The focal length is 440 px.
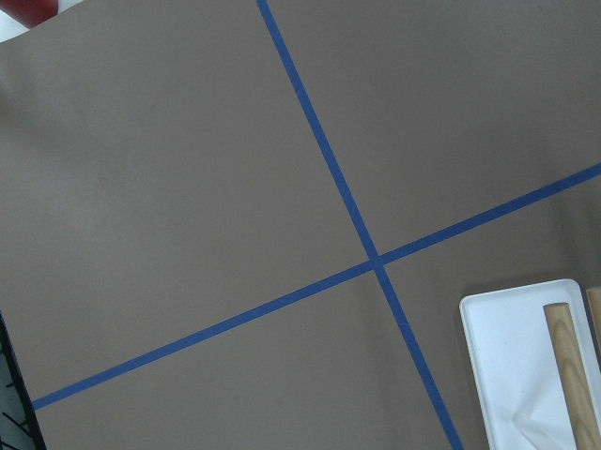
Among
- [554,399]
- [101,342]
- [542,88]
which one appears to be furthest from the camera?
[101,342]

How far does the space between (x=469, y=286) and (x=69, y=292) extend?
0.41 metres

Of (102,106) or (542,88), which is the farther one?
(102,106)

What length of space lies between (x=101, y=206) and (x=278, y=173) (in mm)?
197

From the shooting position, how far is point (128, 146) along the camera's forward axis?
1.559 ft

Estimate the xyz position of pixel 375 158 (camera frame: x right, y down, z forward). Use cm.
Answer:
(7.4, -6.9, 43.5)

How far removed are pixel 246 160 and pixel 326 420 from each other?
271mm

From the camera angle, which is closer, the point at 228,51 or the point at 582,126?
the point at 582,126

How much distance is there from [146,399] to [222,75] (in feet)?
1.15

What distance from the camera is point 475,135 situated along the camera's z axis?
423mm

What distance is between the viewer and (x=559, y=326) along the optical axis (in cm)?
27.5

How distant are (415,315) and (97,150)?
379 mm

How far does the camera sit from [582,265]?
15.74 inches

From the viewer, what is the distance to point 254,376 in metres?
0.44

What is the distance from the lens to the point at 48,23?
50.2 cm

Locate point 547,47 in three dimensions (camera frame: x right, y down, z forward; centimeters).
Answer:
(23.7, -17.4, 41.9)

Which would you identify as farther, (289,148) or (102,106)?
(102,106)

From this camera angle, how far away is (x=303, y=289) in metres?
0.43

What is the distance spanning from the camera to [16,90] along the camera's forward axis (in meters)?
0.50

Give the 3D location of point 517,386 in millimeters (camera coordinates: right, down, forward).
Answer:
(198, 146, 398)

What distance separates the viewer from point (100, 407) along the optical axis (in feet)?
1.50

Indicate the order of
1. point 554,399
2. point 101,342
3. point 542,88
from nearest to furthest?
point 554,399 < point 542,88 < point 101,342

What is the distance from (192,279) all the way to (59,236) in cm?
16.0
